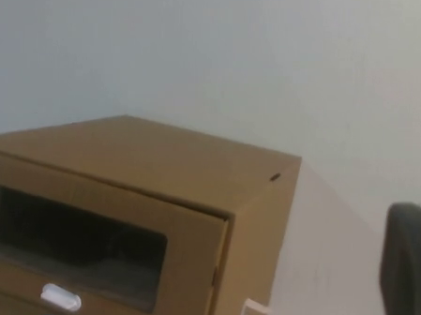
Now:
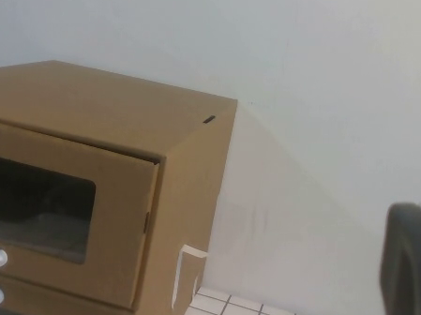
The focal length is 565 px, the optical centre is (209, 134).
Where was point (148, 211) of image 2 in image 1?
[216, 265]
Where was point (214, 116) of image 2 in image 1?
[279, 174]
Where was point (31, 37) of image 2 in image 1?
[107, 90]
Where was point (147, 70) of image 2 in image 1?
[214, 125]
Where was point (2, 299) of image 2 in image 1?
out of view
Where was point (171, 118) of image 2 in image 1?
[238, 174]
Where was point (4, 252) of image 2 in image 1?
[78, 298]
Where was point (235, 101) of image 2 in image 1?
[299, 158]
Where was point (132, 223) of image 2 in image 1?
[200, 277]
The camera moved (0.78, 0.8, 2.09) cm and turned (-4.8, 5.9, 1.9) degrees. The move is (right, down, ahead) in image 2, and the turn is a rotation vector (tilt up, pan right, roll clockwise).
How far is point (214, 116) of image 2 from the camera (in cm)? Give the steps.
Match in image 1: (279, 174)
Lens distortion: small
Without the rotation = (279, 174) rotated by (4.8, -5.9, -1.9) degrees = (221, 125)
Parallax in y = 125 - 116 = 9 px, too small to triangulate
Depth by eye ≈ 59.5 cm
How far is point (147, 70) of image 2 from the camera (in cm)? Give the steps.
Match in image 1: (214, 125)
Lens distortion: small
Without the rotation = (214, 125) rotated by (4.8, -5.9, -1.9) degrees = (154, 78)
Parallax in y = 78 - 70 = 8 px, too small to triangulate
Depth by eye ≈ 77.3 cm
